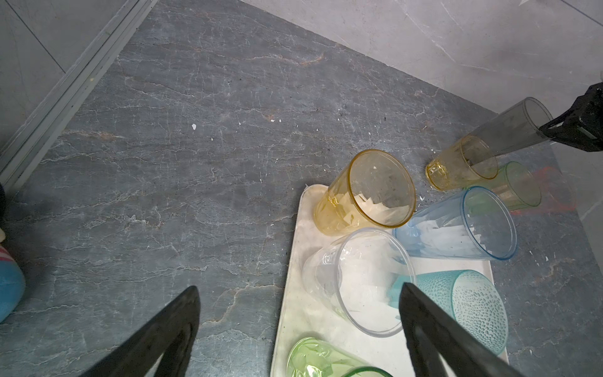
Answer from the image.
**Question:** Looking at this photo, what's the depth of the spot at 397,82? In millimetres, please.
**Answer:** Its depth is about 531 mm.

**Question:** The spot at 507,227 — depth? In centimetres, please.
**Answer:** The camera is 26.6 cm from the spot at 507,227.

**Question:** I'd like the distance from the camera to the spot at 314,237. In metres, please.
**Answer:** The spot at 314,237 sits about 0.328 m away.

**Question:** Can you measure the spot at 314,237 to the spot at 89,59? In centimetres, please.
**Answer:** ~49.4 cm

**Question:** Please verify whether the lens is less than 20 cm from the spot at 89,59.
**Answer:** No.

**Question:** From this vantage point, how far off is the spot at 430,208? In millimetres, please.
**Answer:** Looks like 305 mm.

